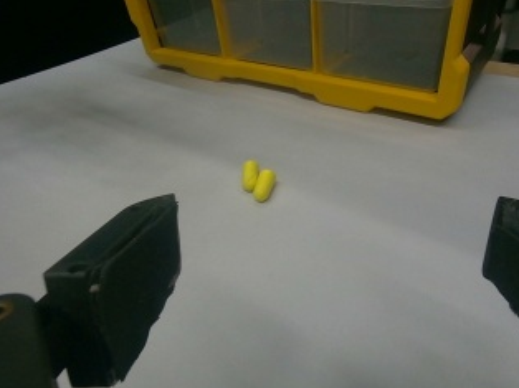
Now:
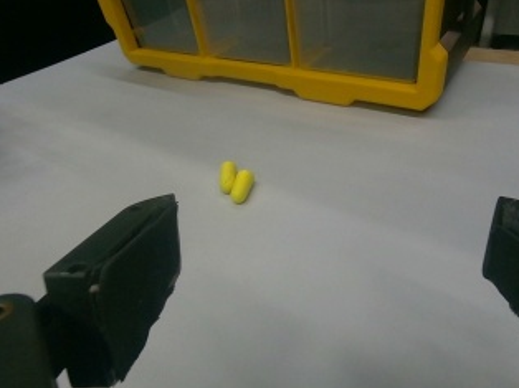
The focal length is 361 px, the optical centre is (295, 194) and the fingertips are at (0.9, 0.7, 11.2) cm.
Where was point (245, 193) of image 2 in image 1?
[267, 192]
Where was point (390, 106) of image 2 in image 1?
[409, 114]
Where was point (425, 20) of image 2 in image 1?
[450, 31]
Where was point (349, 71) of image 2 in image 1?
[370, 78]
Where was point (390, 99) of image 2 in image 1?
[410, 108]
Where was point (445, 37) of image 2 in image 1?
[467, 49]
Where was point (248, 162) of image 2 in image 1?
[269, 163]
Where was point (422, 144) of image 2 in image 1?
[441, 152]
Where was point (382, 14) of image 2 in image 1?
[407, 24]
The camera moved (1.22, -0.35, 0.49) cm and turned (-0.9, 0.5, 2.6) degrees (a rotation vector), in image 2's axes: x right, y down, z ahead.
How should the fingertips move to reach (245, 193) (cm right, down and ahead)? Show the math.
Match in image 1: (267, 192)
Lens distortion: small
With the camera's turn undone = (267, 192) rotated by (0.9, -0.5, -2.6) degrees = (264, 188)
Shift in x = 264 - 245 = 19 px
Pixels from centre = 264 - 295 = -31 px
Depth = (focal length * move right - pixels from centre * move ahead) / shift = (361 * 1.22 - (-31) * 0.49) / 19 = (440.42 - (-15.19)) / 19 = 455.61 / 19 = 24.0 cm
Right of the camera = (x - centre x) * depth / focal length = (245 - 295) * 24.0 / 361 = -3.3 cm
Down from the camera = (y - centre y) * depth / focal length = (193 - 194) * 24.0 / 361 = -0.1 cm
From the fingertips = (right, down, depth) - fingertips = (-3.3, -0.1, 24.0) - (0.9, 0.7, 11.2) = (-4.2, -0.8, 12.8) cm
Would closing now pinch that exact spot? no
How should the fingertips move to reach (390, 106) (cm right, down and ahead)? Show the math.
Match in image 1: (409, 114)
Lens distortion: small
With the camera's turn undone = (409, 114) rotated by (0.9, -0.5, -2.6) degrees = (402, 103)
Shift in x = 402 - 390 = 12 px
Pixels from centre = 402 - 295 = 107 px
Depth = (focal length * move right - pixels from centre * move ahead) / shift = (361 * 1.22 - 107 * 0.49) / 12 = (440.42 - 52.43) / 12 = 387.99 / 12 = 32.3 cm
Right of the camera = (x - centre x) * depth / focal length = (390 - 295) * 32.3 / 361 = 8.5 cm
Down from the camera = (y - centre y) * depth / focal length = (106 - 194) * 32.3 / 361 = -7.9 cm
From the fingertips = (right, down, depth) - fingertips = (8.5, -7.9, 32.3) - (0.9, 0.7, 11.2) = (7.6, -8.6, 21.1) cm
Would closing now pinch that exact spot? no
